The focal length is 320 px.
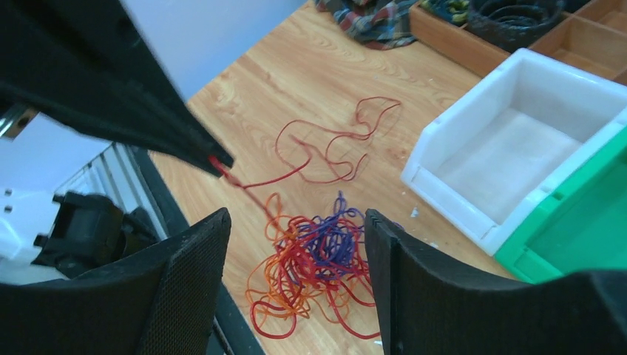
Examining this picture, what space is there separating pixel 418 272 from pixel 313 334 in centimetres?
29.5

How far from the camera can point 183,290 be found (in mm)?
93

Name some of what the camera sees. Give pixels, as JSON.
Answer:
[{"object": "red cable", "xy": [231, 177]}]

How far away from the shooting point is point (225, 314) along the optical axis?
380 mm

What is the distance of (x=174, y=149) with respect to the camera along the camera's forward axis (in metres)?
0.145

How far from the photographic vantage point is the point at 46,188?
614mm

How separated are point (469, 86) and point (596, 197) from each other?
195 millimetres

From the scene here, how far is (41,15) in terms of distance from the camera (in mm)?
94

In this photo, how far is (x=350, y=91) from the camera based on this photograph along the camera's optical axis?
494 mm

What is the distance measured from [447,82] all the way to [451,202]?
0.679ft

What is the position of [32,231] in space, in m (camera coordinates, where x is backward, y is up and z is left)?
(-0.308, -0.054, 0.272)

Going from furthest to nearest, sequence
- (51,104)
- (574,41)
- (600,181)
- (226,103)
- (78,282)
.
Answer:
(226,103), (574,41), (600,181), (51,104), (78,282)

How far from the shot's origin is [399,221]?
0.364m

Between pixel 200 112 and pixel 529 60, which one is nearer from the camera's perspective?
pixel 529 60

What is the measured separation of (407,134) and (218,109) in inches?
13.57

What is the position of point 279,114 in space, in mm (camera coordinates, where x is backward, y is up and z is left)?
(-521, 101, 52)

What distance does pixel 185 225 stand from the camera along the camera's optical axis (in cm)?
47.5

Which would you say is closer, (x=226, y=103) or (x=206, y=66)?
(x=226, y=103)
